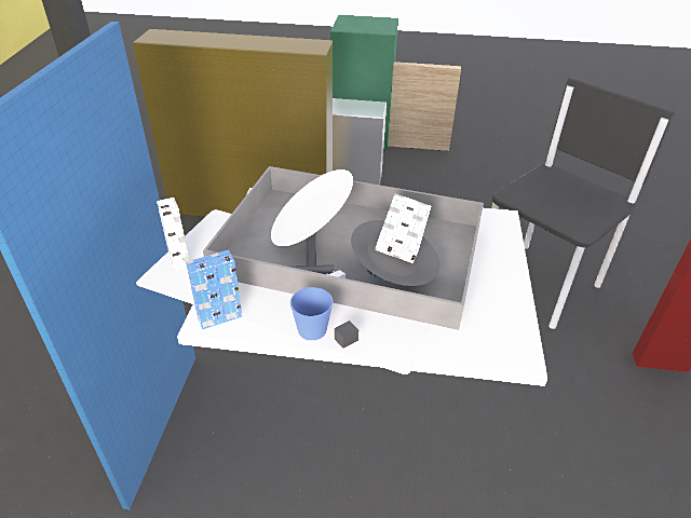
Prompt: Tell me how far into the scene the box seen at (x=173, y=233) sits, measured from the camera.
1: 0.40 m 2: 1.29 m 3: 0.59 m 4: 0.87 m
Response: 2

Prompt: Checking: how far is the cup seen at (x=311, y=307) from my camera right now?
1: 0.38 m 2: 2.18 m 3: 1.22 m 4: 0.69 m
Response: 3

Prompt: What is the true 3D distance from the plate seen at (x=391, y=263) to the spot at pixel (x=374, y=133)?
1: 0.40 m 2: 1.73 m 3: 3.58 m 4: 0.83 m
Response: 2

